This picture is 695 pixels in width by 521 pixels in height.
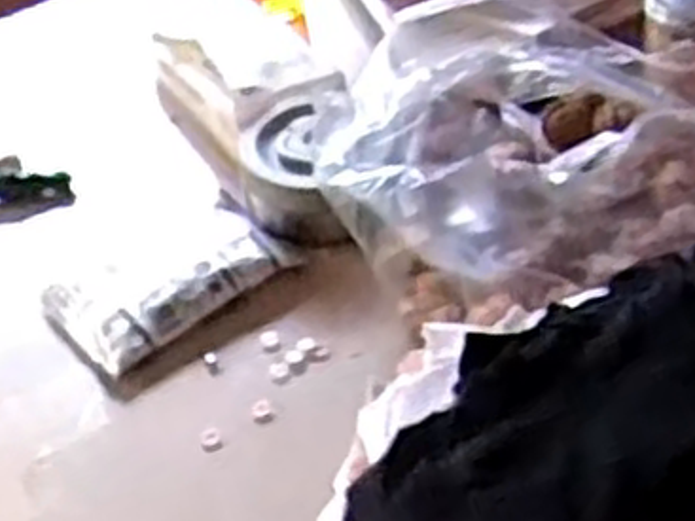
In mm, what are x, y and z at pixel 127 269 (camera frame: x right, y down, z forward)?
(-134, 5, 836)

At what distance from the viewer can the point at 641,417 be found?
616mm

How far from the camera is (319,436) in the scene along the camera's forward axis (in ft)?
2.49

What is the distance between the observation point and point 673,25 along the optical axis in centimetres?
83.9

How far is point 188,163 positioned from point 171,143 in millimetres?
34

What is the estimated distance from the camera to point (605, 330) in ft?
2.17

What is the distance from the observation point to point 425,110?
88.7 cm

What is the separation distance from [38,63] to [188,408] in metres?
0.39

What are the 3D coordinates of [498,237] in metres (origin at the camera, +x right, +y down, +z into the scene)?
(0.093, -0.014, 0.804)

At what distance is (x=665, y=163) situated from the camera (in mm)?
839

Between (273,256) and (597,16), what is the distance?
0.30 metres

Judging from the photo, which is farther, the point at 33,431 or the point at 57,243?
the point at 57,243

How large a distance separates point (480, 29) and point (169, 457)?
15.63 inches

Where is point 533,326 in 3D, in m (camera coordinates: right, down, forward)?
(0.097, 0.035, 0.688)

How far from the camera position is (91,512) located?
2.438ft

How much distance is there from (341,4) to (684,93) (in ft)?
1.21

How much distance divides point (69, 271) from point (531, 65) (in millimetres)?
337

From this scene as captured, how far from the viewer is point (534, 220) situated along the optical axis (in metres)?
0.81

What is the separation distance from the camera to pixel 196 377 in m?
0.80
